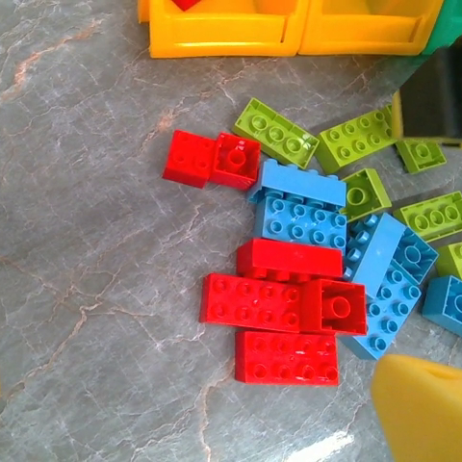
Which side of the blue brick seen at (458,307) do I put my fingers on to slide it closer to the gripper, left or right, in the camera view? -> Right
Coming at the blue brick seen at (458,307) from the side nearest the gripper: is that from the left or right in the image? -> Left
